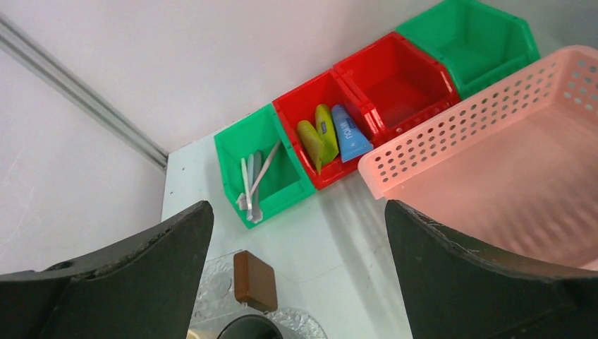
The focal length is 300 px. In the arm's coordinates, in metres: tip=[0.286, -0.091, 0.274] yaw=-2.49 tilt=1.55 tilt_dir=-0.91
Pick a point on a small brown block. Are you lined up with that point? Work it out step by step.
Small brown block: at (254, 272)
Going straight down, the gripper lands at: (391, 322)
Gap right in the picture ≈ -0.150 m
Gap up in the picture ≈ 0.059 m
Picture right, in the arm's axes = (cos(yaw), sin(yaw)) = (cos(-2.49), sin(-2.49)) = (-0.795, -0.606)
Picture up, in the arm's axes = (-sin(yaw), cos(yaw)) = (0.606, -0.795)
Move = gap right × picture right + gap up × picture up = -0.150 × (-0.795, -0.606) + 0.059 × (0.606, -0.795) = (0.155, 0.044) m
Goal = tip + move = (0.286, -0.091) + (0.155, 0.044) = (0.441, -0.047) m
Distance to move = √(0.155² + 0.044²) = 0.161 m
Lined up (within 0.02 m)? 0.161 ≥ 0.02, so no
